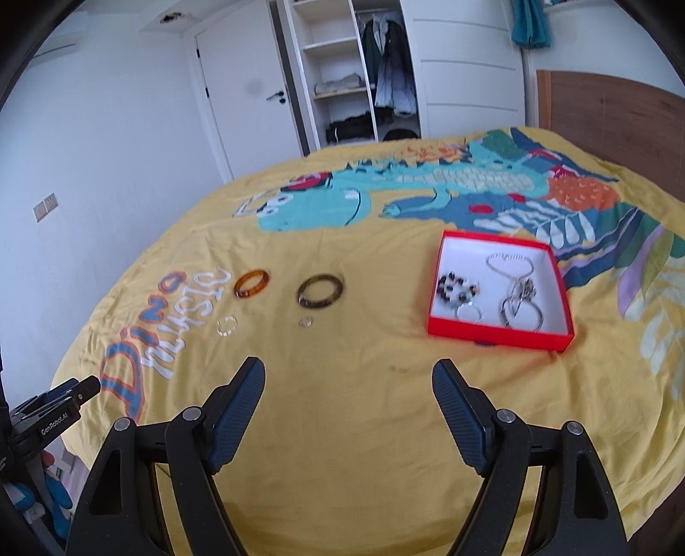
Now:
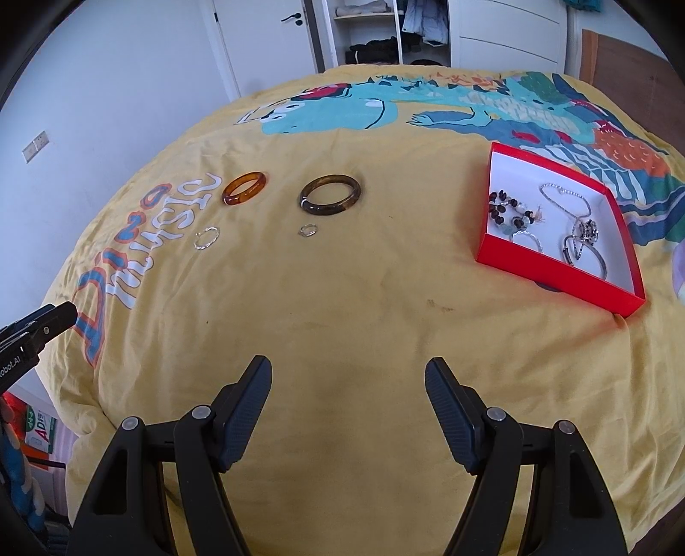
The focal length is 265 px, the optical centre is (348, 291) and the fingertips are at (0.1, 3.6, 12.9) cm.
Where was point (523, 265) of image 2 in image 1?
[463, 332]
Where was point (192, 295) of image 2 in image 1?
[222, 370]
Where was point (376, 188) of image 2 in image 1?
[353, 284]
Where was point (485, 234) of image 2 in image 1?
[429, 316]
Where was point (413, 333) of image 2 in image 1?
[380, 389]
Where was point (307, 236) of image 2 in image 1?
[305, 326]
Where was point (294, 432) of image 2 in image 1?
[296, 465]
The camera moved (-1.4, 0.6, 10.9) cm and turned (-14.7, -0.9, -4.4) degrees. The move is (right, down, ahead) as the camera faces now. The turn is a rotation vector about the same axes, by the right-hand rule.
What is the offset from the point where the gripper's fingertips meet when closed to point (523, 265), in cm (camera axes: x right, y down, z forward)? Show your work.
In image 1: (463, 332)
Lens distortion: too large to triangulate
Depth by eye ≈ 19.8 cm
Right of the camera ≈ 15.6 cm
Down from the camera ≈ -2.3 cm
Offset = (right, down, depth) - fingertips = (15.6, -2.3, 19.8) - (0.1, 3.6, 12.9) = (15.5, -5.9, 6.9) cm
Between the fingers? no
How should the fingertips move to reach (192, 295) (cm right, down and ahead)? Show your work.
In image 1: (222, 370)
Lens distortion: noticeable, but triangulation still works here
Corrected for the turn = (222, 370) rotated by (14.7, 0.9, 4.4) degrees = (229, 290)
Parallax in x = 229 - 192 = 37 px
Pixels from centre = 229 - 348 = -119 px
Depth = (focal length · move right - pixels from centre · move ahead) / parallax = (265 · (-1.4) - (-119) · 10.9) / 37 = (-371 - (-1297.1)) / 37 = 926.1 / 37 = 25.0 cm
Right of the camera ≈ -16.9 cm
Down from the camera ≈ 0.4 cm
Offset = (right, down, depth) - fingertips = (-16.9, 0.4, 25.0) - (0.1, 3.6, 12.9) = (-17.0, -3.2, 12.1) cm
Between the fingers? no
